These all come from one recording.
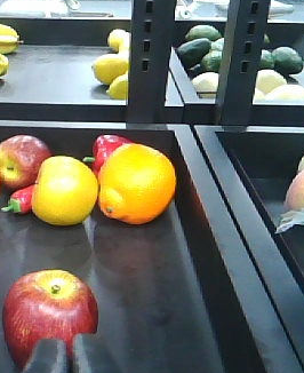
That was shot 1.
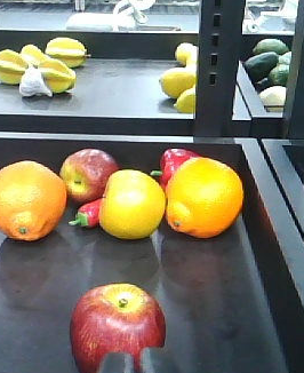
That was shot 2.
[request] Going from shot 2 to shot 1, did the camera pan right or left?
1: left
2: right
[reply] 2
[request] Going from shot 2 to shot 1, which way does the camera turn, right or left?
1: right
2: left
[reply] 1
